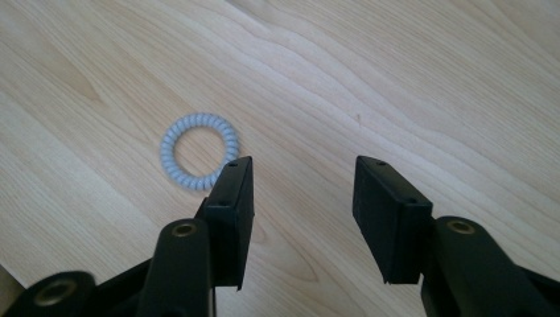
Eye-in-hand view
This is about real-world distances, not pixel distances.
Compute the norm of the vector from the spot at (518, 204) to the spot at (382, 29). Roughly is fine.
Approx. 15 centimeters

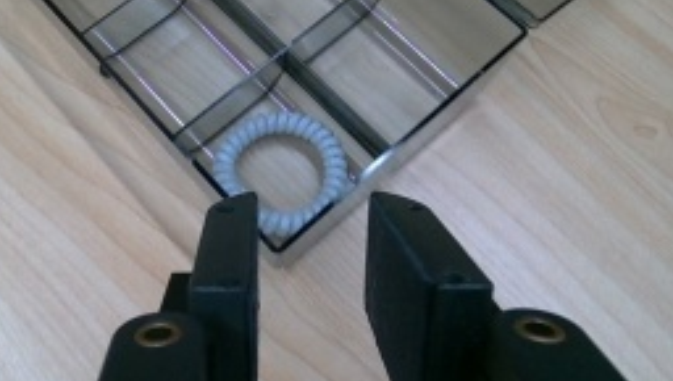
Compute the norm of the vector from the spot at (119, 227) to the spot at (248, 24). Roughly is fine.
Approx. 11 centimeters

